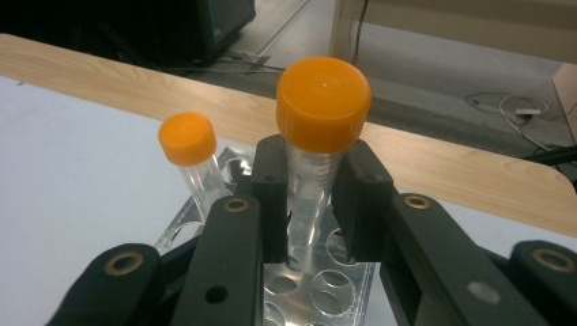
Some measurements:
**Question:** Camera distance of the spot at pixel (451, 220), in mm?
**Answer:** 66 mm

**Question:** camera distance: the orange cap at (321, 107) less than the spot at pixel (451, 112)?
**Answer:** yes

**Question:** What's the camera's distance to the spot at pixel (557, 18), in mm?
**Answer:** 1000 mm

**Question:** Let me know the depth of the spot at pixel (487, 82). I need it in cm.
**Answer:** 163.7 cm

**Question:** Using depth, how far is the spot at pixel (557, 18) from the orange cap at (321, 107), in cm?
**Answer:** 139.2 cm

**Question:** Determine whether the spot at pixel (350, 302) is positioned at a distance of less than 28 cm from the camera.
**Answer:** yes

